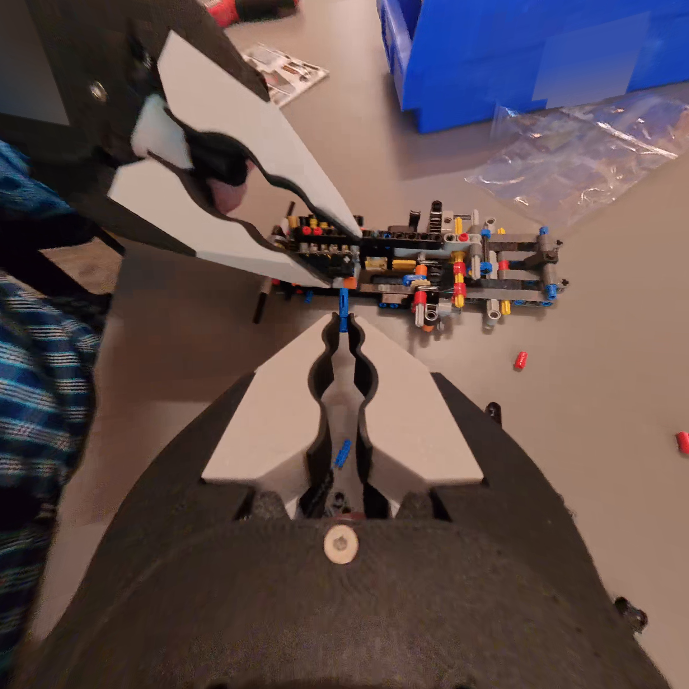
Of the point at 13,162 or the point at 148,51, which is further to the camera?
the point at 13,162

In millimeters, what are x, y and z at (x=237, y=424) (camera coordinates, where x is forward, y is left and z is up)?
(76, 28, -21)

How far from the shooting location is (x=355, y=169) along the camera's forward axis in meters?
0.275

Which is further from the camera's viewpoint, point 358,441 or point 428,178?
point 428,178

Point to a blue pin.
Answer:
[343, 311]

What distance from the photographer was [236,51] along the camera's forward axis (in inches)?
4.42

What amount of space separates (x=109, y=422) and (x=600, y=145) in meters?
0.436

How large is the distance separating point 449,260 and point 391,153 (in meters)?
0.148

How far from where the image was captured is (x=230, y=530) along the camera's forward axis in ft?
0.167

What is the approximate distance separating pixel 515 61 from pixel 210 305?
1.019 feet

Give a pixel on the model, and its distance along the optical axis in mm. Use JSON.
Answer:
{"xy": [429, 261], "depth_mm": 191}

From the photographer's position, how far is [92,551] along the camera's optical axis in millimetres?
178

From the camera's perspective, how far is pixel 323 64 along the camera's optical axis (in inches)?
14.11

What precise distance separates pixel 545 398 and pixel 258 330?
0.647 ft

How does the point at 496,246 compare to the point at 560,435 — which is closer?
the point at 560,435

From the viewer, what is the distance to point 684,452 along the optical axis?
0.490ft

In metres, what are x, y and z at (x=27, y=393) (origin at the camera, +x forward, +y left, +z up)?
(0.180, 0.198, -0.031)

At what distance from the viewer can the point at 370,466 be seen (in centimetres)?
7.2

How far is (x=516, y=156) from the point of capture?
0.813ft
